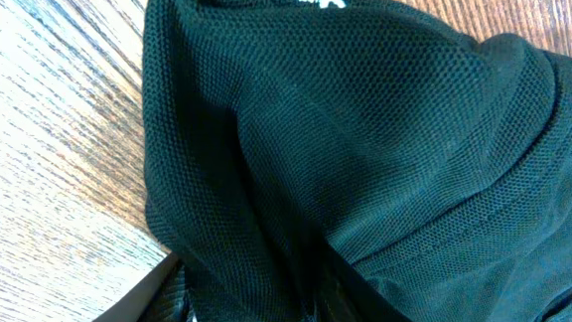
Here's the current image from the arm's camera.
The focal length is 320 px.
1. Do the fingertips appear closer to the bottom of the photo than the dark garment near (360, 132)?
yes
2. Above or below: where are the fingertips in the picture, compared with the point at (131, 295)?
above
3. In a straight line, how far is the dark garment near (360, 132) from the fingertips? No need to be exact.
49 mm
